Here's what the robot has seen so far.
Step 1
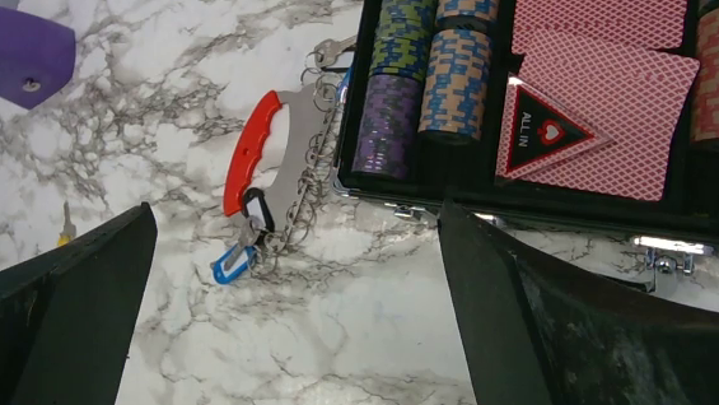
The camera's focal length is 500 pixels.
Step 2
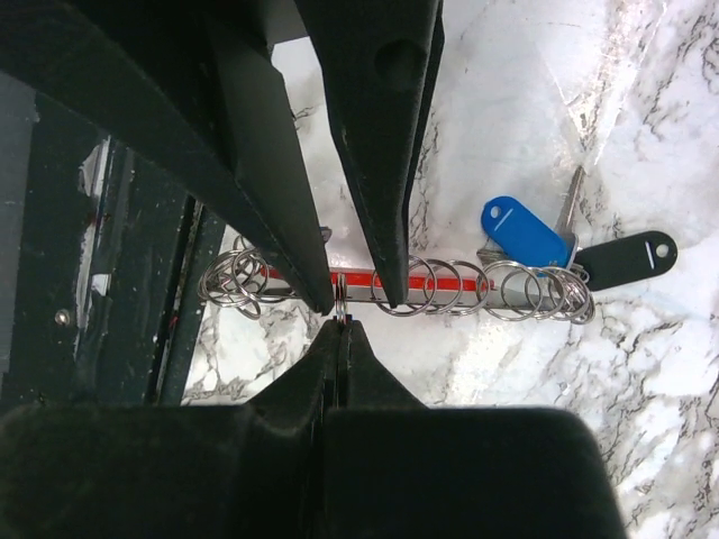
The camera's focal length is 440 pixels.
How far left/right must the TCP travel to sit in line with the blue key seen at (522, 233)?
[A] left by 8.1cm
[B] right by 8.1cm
B
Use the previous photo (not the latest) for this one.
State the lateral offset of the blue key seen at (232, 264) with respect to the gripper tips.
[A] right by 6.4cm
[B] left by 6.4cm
B
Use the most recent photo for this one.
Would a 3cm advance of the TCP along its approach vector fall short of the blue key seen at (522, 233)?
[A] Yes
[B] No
A
